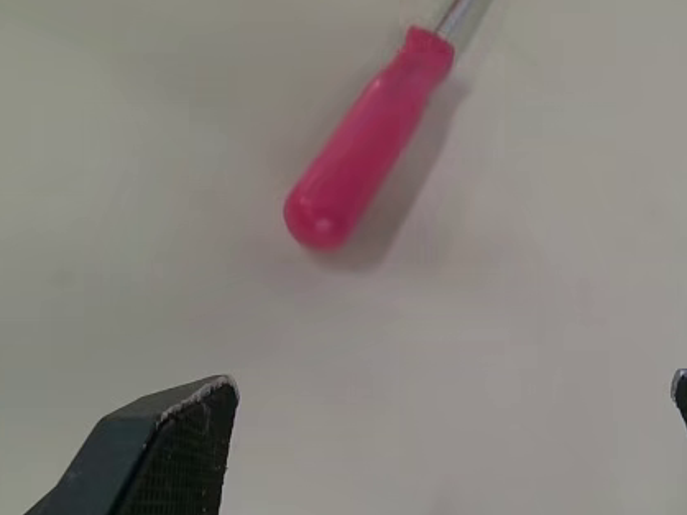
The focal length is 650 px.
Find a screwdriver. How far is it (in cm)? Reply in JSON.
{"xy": [365, 143], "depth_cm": 19.2}
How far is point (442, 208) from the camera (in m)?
0.206
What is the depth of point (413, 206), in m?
0.204
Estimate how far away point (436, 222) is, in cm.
20.4
